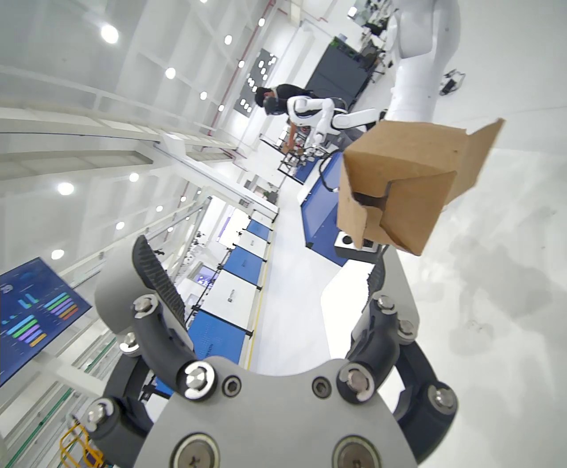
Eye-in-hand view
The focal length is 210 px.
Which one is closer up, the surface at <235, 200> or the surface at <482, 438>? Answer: The surface at <482, 438>.
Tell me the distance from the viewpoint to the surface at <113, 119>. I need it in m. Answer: 5.94 m.
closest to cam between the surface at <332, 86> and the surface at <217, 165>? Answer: The surface at <332, 86>.
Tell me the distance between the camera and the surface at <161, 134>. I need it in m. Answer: 7.27 m.
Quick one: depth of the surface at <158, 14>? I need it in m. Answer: 4.94 m.
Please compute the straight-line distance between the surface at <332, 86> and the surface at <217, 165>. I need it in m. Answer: 6.05 m.
